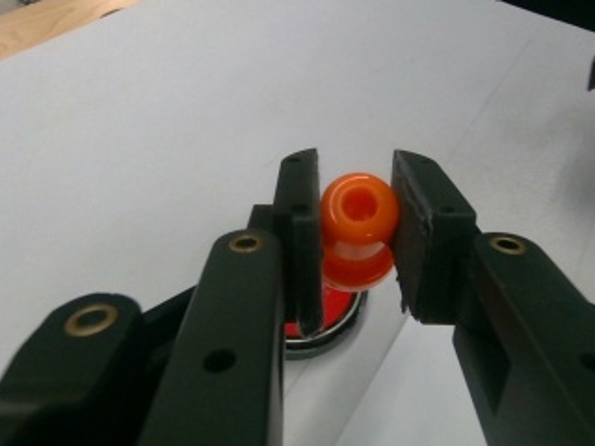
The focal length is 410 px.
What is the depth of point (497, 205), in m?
0.240
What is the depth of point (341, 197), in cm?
10.0
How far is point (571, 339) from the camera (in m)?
0.053
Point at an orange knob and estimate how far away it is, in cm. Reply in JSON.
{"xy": [357, 199], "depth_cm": 10.2}
